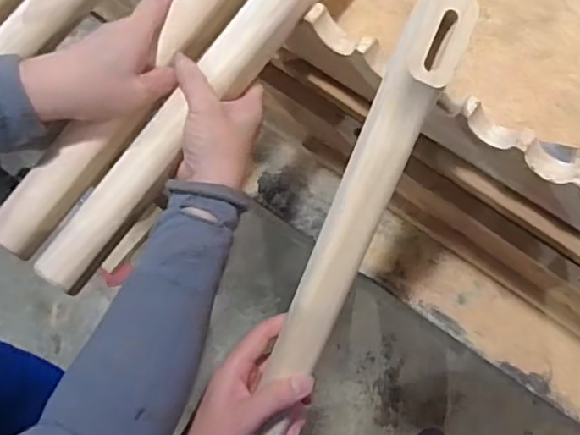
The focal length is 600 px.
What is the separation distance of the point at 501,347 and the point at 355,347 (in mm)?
766

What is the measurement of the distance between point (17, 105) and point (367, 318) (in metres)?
1.056

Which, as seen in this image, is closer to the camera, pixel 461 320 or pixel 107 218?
pixel 107 218

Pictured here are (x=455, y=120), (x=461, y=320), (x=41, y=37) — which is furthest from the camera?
(x=461, y=320)

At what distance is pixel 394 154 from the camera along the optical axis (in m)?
0.392

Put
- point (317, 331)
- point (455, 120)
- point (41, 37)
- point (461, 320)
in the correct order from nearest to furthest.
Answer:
1. point (317, 331)
2. point (455, 120)
3. point (41, 37)
4. point (461, 320)

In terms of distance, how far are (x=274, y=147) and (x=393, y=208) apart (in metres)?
0.160

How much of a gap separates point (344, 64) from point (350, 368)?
3.182 feet

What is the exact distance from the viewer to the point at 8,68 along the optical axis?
1.412 ft

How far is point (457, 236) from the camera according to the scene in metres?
0.665

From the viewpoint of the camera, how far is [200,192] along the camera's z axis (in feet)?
1.434

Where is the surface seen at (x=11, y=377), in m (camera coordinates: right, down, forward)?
(-0.225, 0.133, 0.525)

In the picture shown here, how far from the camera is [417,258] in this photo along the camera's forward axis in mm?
673

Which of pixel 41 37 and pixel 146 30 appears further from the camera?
pixel 41 37

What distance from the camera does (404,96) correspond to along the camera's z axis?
14.75 inches

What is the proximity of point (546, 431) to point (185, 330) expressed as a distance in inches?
44.09

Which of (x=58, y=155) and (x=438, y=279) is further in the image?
(x=438, y=279)

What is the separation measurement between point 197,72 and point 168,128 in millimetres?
46

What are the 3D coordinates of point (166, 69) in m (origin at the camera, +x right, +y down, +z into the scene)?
(-0.090, -0.110, 0.474)

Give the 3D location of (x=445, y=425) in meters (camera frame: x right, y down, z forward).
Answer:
(0.355, 0.475, 1.300)

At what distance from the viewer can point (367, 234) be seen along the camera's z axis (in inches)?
16.03

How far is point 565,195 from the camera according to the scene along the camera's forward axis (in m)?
0.443

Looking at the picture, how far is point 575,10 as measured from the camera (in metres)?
0.518
